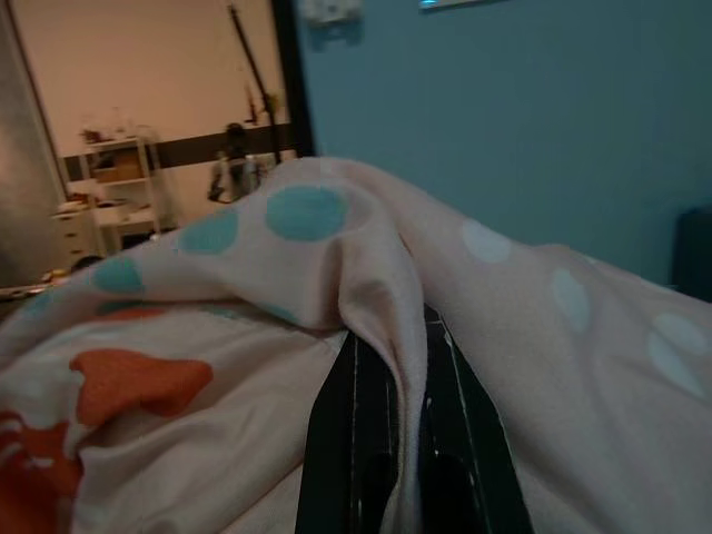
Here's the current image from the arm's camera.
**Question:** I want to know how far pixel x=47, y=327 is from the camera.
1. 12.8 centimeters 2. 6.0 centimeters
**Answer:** 1. 12.8 centimeters

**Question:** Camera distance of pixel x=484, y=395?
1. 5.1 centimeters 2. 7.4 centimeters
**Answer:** 2. 7.4 centimeters

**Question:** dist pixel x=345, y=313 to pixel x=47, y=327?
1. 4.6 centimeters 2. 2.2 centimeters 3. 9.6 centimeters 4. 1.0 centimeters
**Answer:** 3. 9.6 centimeters

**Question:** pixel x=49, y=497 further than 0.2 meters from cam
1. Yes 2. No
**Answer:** 2. No

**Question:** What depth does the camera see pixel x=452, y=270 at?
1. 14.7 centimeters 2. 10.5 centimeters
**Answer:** 2. 10.5 centimeters

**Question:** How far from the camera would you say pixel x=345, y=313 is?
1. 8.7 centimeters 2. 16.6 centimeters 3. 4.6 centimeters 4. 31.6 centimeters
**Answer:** 1. 8.7 centimeters

